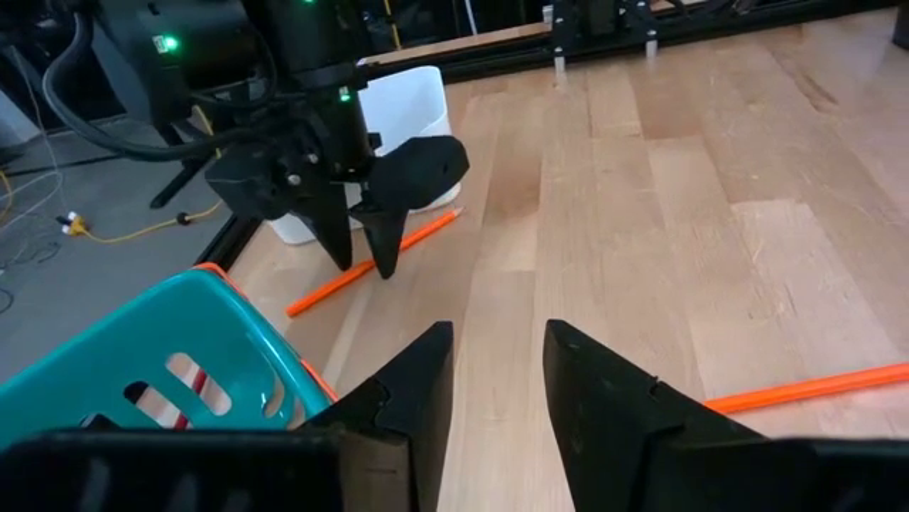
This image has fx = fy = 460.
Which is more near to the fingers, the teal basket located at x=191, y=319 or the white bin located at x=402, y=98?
The teal basket.

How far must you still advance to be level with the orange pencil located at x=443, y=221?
0.291 metres.

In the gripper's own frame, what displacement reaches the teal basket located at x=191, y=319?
Left: 0.177 metres, down: 0.076 metres, forward: 0.158 metres.

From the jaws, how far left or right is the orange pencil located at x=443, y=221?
Left: 0.024 metres.

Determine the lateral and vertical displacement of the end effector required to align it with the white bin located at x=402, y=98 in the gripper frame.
Left: 0.067 metres, up: 0.051 metres.

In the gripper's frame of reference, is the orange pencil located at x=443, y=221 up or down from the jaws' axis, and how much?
Down: 0.049 metres.

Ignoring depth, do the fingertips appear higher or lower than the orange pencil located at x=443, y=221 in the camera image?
Lower.

